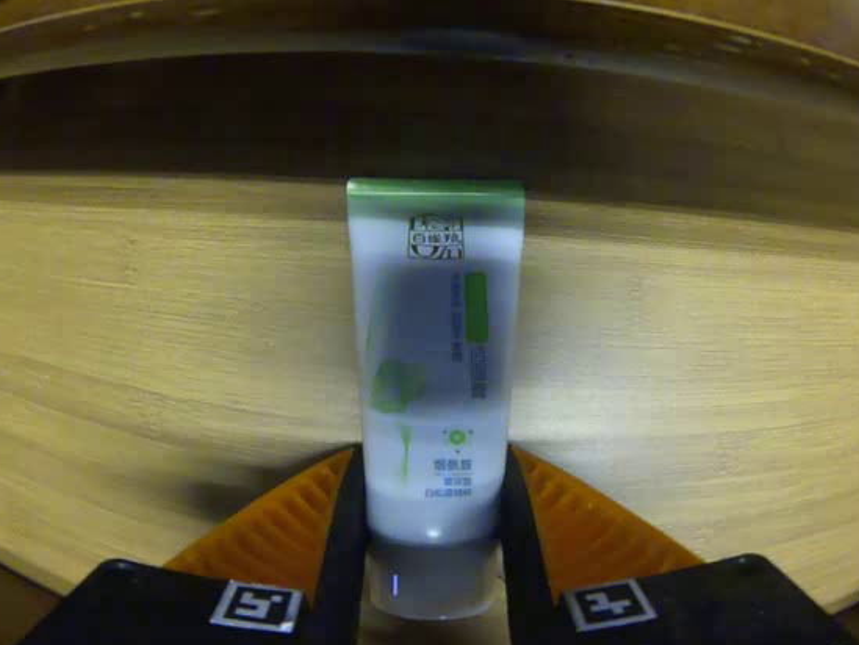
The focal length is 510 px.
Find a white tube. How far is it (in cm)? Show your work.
Location: (434, 348)
Endpoints: (362, 399), (509, 403)
Size in pixels = √((509 - 362)² + (403 - 399)²) = 147 px
Real size ≈ 3.5 cm
Distance = focal length · real size / size in pixels = 510 · 3.5 / 147 = 12.1 cm
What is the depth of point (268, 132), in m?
0.167
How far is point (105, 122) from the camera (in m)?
0.170
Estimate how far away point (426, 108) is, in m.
0.165
